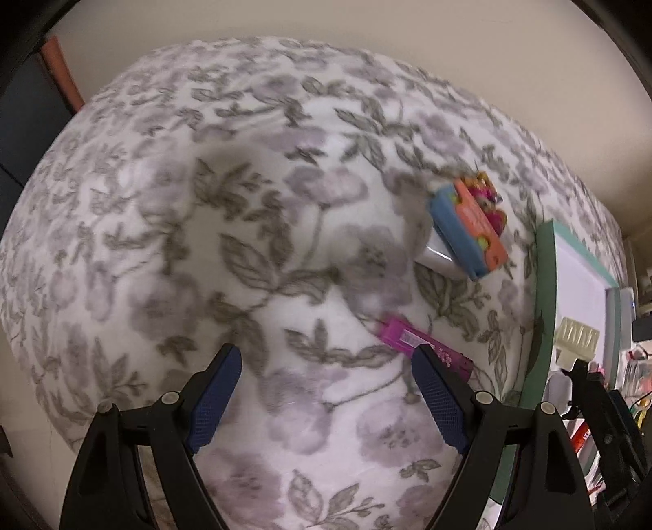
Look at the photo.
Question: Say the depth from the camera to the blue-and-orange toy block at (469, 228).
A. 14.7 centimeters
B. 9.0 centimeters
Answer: A

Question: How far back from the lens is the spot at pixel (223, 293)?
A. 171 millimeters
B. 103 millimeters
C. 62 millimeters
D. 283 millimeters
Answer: A

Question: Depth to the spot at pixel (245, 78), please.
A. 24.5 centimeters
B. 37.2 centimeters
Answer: A

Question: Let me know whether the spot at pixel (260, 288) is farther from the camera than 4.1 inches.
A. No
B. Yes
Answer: B

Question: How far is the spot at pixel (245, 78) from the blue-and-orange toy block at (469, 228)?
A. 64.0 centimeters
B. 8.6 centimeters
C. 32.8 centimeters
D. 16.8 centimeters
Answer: C

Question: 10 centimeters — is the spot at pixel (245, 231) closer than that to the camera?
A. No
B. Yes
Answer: A

